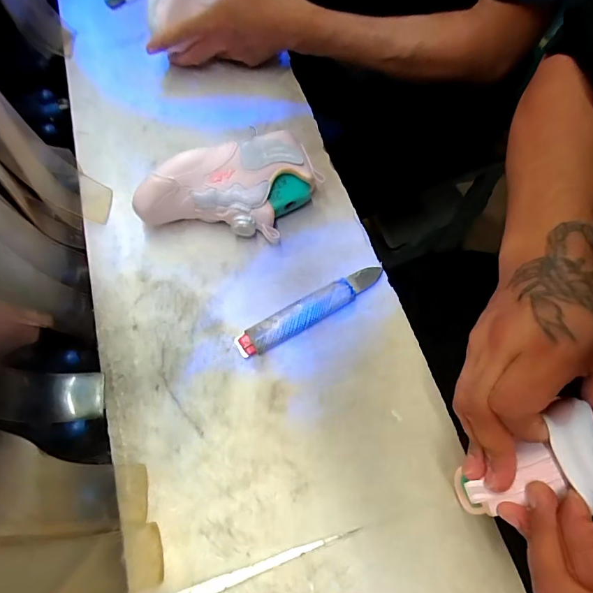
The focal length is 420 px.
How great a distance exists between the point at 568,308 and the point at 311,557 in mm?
264

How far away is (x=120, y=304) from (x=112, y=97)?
28.7 cm

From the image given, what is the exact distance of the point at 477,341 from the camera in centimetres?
27.1

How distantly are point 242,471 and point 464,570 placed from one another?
0.638 feet

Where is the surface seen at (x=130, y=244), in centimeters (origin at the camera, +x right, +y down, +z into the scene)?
(-17.7, -5.5, 45.3)

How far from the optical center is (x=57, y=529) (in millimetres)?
265

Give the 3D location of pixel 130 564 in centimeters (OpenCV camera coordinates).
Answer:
(-12.8, 20.7, 31.8)

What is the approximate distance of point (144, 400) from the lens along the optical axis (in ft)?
1.238

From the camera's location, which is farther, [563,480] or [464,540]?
[464,540]

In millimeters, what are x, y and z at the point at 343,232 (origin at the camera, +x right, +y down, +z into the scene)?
(51, -70, 457)

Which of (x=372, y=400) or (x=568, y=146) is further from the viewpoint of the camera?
(x=372, y=400)

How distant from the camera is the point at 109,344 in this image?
0.403m

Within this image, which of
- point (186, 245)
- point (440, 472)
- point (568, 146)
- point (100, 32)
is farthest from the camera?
point (100, 32)

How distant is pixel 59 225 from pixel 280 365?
279 mm

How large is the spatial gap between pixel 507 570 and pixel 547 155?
33.0cm

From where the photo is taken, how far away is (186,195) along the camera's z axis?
41.8 cm

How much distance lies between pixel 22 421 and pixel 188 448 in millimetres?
139

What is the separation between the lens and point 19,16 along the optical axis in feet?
1.785

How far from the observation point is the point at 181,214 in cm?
44.1

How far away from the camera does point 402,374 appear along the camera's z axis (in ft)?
1.280

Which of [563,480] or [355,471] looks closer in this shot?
[563,480]

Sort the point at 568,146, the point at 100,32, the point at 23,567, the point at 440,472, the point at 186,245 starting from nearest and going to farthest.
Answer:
the point at 23,567 → the point at 568,146 → the point at 440,472 → the point at 186,245 → the point at 100,32

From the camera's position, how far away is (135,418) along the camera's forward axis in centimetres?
37.1
